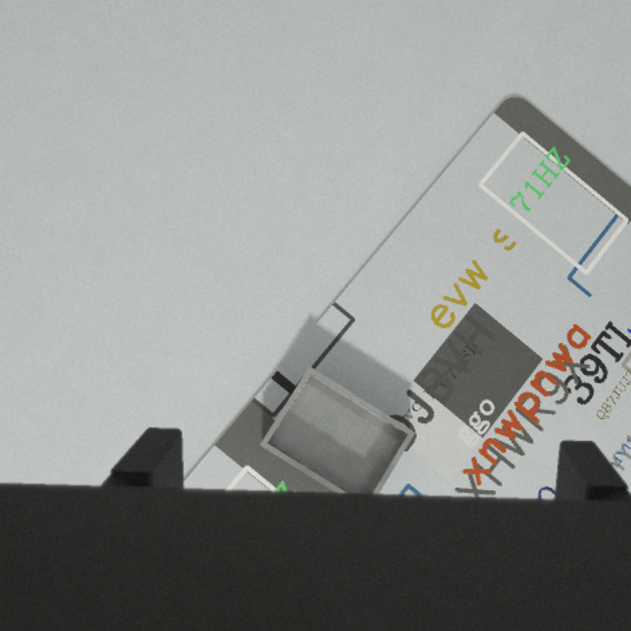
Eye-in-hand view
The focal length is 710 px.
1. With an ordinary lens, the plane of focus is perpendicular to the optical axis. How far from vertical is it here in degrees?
83
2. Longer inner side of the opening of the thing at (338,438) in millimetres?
61
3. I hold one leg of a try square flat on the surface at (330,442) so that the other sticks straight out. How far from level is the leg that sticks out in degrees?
90
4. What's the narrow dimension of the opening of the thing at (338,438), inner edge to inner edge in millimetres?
43
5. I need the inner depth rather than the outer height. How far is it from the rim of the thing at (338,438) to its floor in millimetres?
19
